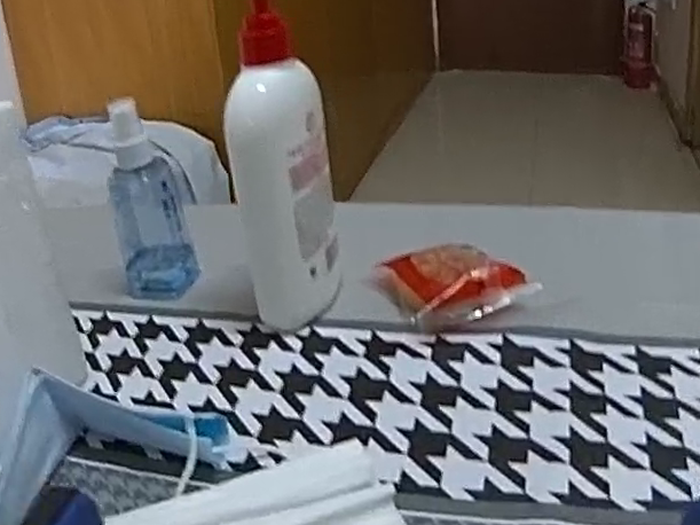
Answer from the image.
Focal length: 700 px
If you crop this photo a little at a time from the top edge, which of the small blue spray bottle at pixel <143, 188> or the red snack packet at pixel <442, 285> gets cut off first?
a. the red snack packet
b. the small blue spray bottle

b. the small blue spray bottle

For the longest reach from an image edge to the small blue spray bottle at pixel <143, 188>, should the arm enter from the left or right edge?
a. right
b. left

a. right

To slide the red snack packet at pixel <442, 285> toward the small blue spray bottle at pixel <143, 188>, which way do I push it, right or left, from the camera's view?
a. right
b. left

b. left

